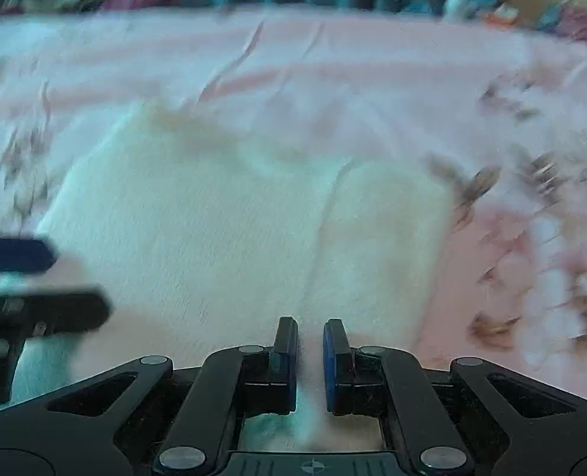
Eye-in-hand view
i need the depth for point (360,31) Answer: 0.374 m.
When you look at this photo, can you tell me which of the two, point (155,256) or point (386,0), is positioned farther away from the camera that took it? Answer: Point (386,0).
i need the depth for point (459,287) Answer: 0.208 m.
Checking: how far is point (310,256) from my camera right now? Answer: 0.175 m.
